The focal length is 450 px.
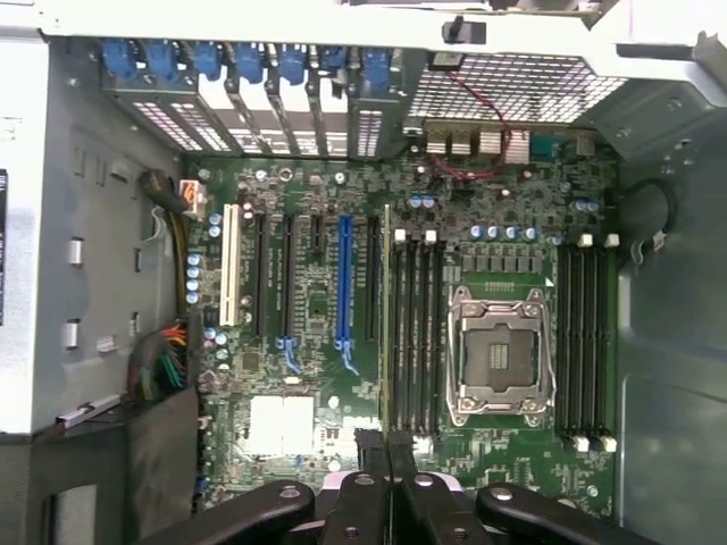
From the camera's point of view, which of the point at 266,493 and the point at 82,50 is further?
the point at 82,50

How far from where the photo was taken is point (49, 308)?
19.1 cm

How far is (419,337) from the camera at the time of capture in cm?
33.0

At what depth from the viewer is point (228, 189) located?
0.331m

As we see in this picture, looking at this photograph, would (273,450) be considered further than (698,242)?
Yes

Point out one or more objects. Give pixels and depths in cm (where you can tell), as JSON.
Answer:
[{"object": "ram", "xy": [385, 328]}, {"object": "CPU socket", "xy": [499, 352], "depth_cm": 33.1}]

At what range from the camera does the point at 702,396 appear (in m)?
0.257

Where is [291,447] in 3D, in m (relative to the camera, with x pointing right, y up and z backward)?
(-0.051, -0.122, -0.320)

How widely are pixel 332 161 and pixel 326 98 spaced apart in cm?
10.4

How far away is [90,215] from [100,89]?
0.064 m

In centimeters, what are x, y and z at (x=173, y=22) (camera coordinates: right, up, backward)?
(-7.7, 10.5, -18.1)

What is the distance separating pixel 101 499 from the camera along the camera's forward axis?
0.201 meters

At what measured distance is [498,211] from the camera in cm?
33.7

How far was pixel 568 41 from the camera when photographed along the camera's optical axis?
187 mm

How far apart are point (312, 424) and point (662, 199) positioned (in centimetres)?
28.5

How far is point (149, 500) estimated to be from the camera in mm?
234

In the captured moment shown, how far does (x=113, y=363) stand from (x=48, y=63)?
149mm

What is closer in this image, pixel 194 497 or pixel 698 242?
pixel 698 242
